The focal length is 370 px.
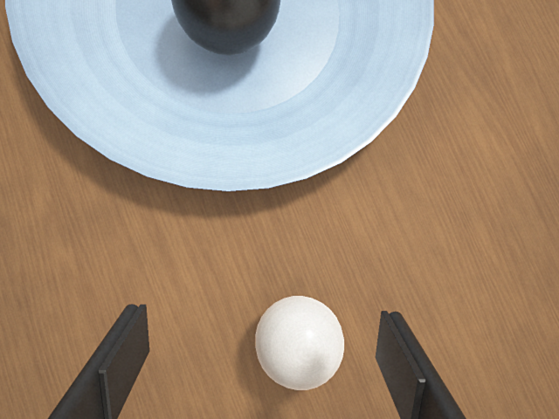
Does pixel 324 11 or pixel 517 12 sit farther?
pixel 517 12

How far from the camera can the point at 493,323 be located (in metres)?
0.215

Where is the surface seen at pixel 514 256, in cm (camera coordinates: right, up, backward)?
(13.8, -2.8, -22.2)

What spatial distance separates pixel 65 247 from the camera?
193 mm

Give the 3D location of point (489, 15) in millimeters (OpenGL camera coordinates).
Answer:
(137, 127, -246)

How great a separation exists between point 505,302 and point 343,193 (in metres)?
0.112

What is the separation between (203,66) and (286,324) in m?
0.151

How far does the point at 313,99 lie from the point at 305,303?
11.6 centimetres

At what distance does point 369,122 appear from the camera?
0.201 meters

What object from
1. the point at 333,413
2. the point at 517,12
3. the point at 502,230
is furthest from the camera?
the point at 517,12

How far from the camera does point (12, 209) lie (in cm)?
19.2

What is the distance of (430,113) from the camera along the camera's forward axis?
0.755ft

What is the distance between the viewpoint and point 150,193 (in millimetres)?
202

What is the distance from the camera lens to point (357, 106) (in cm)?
20.7

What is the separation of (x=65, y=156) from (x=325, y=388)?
0.624 ft

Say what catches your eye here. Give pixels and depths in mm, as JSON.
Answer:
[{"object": "ball", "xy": [300, 343], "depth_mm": 159}]

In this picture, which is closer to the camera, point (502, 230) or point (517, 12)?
point (502, 230)

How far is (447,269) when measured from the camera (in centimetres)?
21.6
